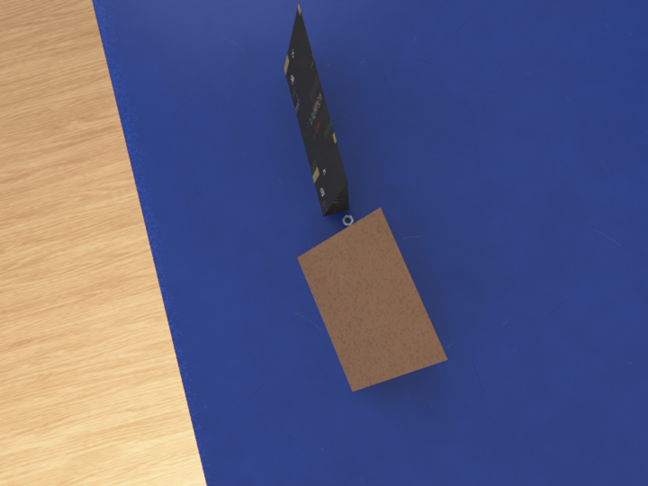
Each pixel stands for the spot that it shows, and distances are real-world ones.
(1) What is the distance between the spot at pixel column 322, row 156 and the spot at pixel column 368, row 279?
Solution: 117 millimeters.
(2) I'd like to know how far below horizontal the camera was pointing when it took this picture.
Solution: 81°.
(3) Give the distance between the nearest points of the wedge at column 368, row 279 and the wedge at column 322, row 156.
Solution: 23 millimeters.
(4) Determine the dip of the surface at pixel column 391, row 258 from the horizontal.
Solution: 43°.
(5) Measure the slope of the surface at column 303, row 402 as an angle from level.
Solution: 0°.
